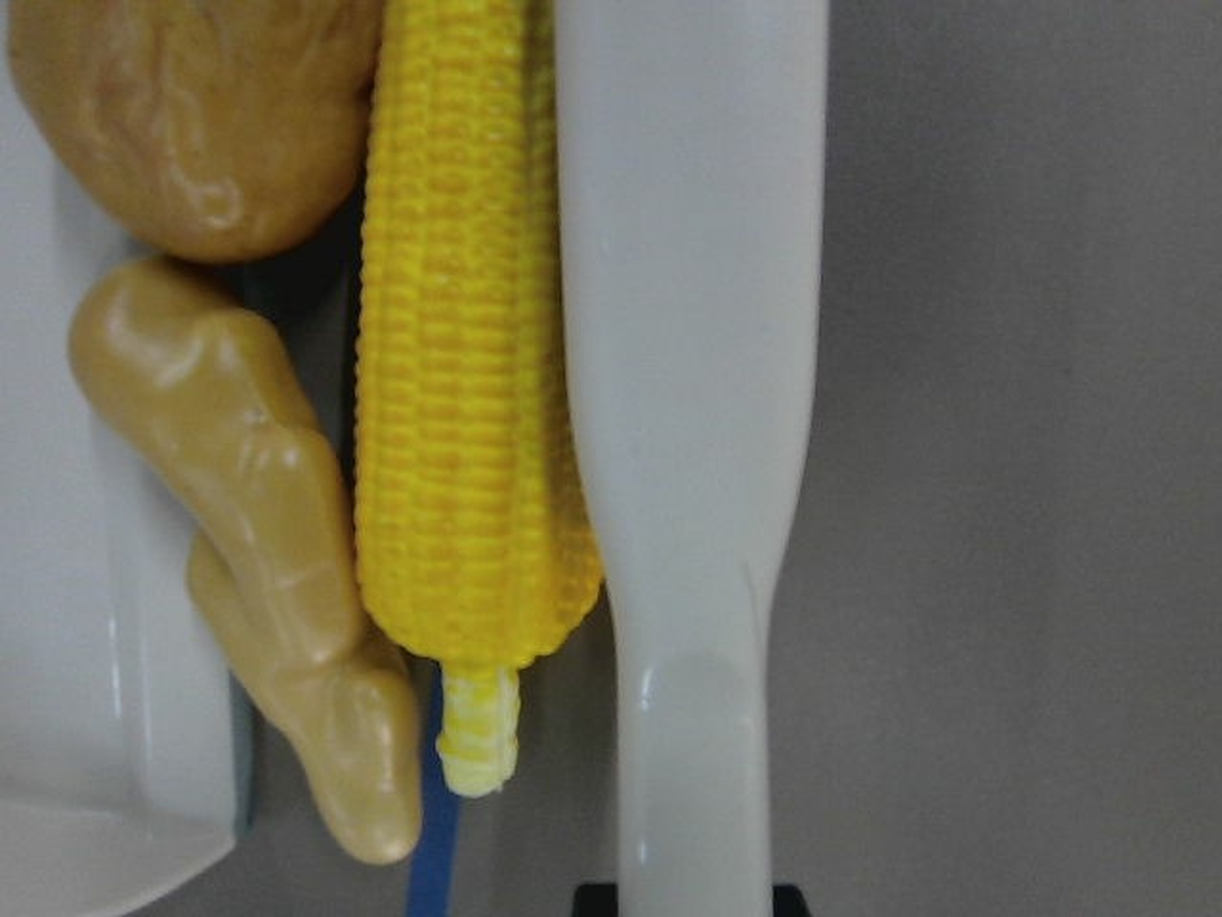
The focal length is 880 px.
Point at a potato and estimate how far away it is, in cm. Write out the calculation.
Pixel: (210, 119)
Opposite edges: (42, 130), (365, 130)
Size in the image = 365 - 42 = 323 px
Real size ≈ 5.4 cm
Distance from the camera = focal length × real size / size in the image = 880 × 5.4 / 323 = 14.7 cm
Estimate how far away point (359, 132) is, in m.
0.16
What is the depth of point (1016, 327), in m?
0.19
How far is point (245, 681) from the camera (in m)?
0.18
